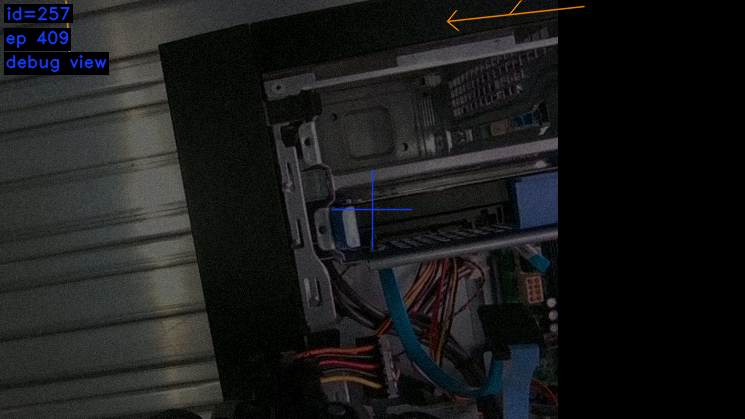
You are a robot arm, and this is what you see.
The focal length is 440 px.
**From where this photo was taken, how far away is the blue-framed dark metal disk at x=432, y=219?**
187 mm

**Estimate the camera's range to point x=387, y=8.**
160 mm

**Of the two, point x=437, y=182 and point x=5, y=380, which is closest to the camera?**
point x=437, y=182

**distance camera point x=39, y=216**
340 mm

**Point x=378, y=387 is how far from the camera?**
175 mm

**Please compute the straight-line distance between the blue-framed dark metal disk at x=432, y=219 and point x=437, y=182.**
16 mm

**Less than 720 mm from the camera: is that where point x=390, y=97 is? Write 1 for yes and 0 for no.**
1

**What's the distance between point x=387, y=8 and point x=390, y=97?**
180 mm

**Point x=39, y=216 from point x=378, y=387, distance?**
292 mm

